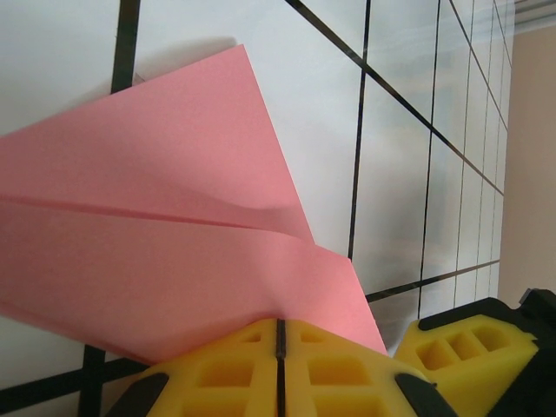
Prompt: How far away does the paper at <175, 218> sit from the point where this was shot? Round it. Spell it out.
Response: Seven centimetres

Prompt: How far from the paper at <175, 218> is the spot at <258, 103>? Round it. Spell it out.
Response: Four centimetres

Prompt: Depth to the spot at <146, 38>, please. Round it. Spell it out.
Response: Seven centimetres

